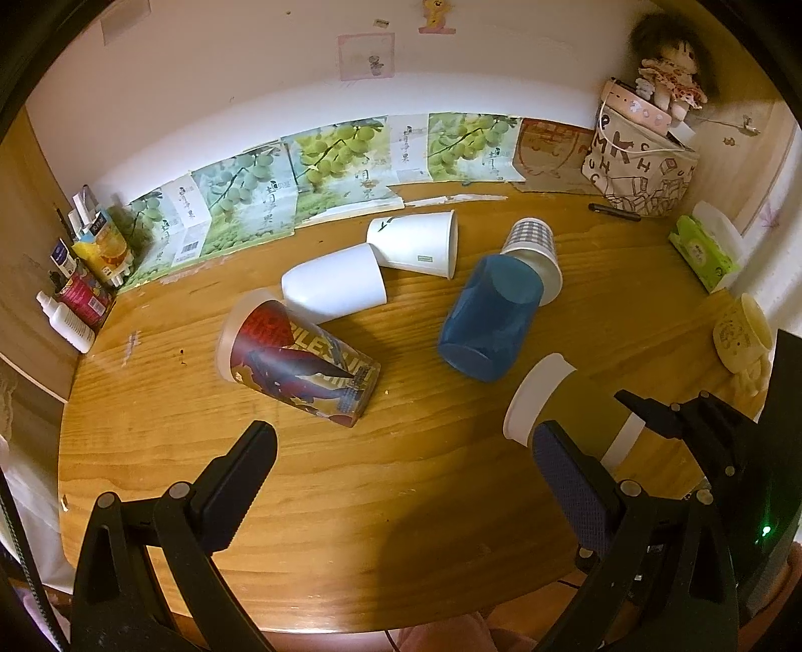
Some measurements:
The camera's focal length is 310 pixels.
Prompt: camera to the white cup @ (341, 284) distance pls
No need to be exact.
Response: 26 centimetres.

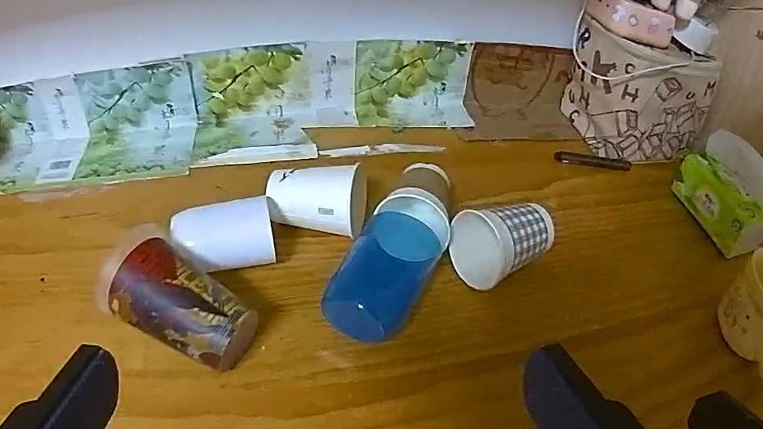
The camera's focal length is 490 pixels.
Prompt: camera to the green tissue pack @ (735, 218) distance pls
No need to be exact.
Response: 41 centimetres.

